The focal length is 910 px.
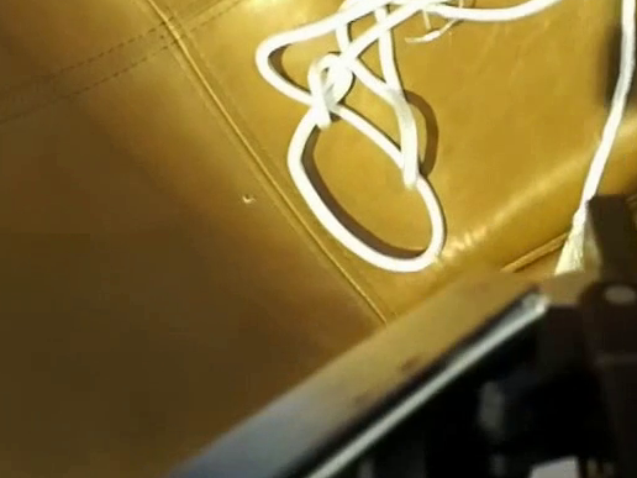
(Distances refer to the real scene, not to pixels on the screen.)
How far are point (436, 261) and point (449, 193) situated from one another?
0.039m

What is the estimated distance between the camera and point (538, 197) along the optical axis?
465 mm

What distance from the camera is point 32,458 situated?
357 mm

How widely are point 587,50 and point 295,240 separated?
182mm

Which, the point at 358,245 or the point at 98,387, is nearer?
the point at 98,387

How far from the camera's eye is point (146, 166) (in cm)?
46.2

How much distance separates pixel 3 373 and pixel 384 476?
291mm

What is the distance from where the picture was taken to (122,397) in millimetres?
392

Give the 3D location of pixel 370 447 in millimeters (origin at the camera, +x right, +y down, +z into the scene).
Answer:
(6, 22, 100)

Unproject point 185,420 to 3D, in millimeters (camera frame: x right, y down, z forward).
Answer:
(-53, 75, 403)

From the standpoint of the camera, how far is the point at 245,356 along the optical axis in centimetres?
43.8

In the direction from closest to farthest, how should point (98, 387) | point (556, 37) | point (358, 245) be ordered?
point (98, 387)
point (556, 37)
point (358, 245)

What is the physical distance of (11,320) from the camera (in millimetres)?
381

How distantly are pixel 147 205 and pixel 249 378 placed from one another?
0.095m

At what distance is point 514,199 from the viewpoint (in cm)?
47.0

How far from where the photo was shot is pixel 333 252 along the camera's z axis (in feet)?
1.632

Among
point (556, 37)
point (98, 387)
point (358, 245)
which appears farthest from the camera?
point (358, 245)

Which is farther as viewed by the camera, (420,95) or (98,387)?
(420,95)

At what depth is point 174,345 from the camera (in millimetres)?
420

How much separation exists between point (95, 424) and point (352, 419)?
0.294m

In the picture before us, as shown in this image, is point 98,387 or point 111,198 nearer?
point 98,387

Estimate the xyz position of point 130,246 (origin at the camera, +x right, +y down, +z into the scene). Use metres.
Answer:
(-0.082, 0.002, 0.433)

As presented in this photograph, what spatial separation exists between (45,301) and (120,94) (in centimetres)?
12.4
